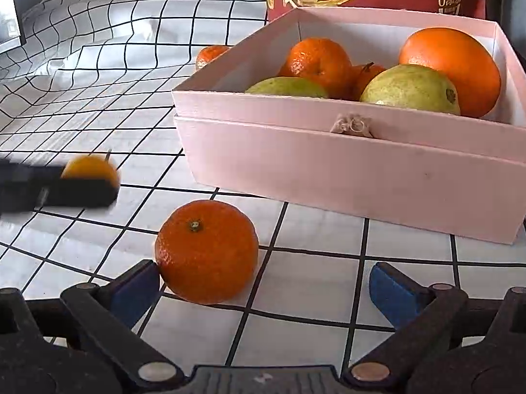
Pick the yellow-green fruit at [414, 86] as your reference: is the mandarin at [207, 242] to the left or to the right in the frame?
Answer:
Left
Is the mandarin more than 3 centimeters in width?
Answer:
Yes
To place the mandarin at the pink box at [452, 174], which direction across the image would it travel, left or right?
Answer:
Right
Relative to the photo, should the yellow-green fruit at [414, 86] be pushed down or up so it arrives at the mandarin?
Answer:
Down
